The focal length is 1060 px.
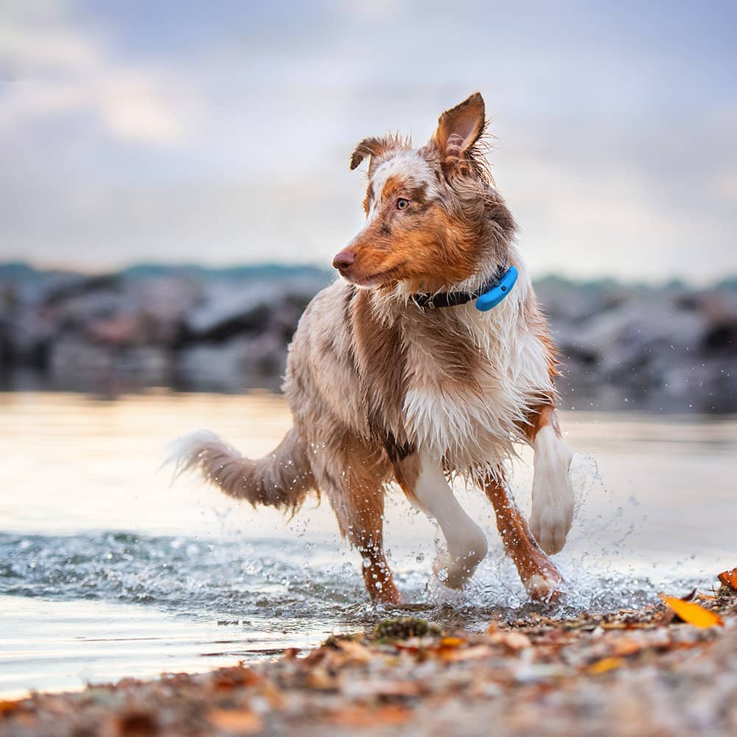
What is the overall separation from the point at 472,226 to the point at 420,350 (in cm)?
68

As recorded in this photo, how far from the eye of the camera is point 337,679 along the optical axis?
2.72m

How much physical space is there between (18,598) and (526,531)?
2.84 metres

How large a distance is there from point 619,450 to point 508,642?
818 centimetres

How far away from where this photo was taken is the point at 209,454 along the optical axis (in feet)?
22.4

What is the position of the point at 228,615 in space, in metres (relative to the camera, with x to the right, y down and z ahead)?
(-0.72, 1.27, 5.44)

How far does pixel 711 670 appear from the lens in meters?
2.45

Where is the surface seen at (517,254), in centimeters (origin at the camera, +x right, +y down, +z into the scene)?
(77, -59, 549)

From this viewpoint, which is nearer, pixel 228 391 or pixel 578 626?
pixel 578 626

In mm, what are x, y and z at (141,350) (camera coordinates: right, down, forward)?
(-7101, -564, 33031)

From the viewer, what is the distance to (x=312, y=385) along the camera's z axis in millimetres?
6316

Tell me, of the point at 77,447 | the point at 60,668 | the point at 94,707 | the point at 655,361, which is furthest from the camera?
the point at 655,361

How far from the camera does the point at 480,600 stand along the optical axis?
19.3ft

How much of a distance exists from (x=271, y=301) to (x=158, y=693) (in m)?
28.5

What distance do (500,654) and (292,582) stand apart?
345 centimetres

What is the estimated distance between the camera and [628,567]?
21.1 ft

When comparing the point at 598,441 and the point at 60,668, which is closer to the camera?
the point at 60,668

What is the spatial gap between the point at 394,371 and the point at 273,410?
383 inches

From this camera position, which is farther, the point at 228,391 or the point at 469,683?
the point at 228,391

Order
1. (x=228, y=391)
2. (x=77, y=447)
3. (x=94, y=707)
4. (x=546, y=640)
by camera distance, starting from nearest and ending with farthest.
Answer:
(x=94, y=707)
(x=546, y=640)
(x=77, y=447)
(x=228, y=391)

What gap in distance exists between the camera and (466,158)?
17.4 feet

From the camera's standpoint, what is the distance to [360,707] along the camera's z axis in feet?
7.86

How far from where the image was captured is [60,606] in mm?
5457
